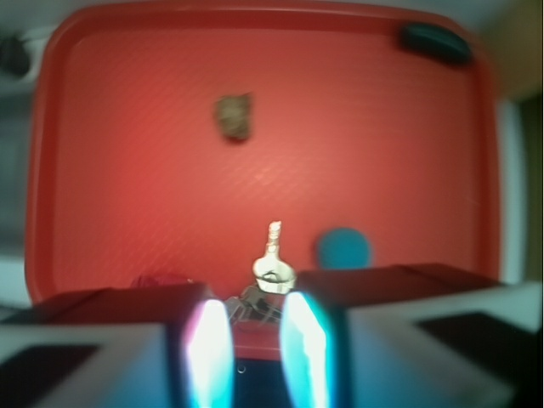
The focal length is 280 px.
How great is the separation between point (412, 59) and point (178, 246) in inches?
10.30

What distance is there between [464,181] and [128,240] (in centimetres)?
29.6

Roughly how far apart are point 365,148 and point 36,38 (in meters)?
0.32

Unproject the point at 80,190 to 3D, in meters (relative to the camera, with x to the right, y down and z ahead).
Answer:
(-0.152, -0.015, 0.233)

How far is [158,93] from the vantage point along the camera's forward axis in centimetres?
23.5

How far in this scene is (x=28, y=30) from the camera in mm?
234

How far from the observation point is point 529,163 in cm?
23.7

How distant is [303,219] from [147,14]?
0.730ft

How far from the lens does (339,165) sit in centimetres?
23.7

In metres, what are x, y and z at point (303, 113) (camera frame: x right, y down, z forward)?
(0.039, -0.080, 0.236)

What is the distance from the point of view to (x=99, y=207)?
0.766 ft

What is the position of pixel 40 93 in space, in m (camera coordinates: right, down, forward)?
(-0.189, -0.099, 0.226)

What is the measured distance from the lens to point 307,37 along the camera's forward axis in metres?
0.24

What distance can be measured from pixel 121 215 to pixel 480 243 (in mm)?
312

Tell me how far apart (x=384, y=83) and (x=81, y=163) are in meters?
0.27

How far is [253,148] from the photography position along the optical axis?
9.27 inches

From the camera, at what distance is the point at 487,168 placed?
0.23m

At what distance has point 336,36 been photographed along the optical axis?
0.778 ft
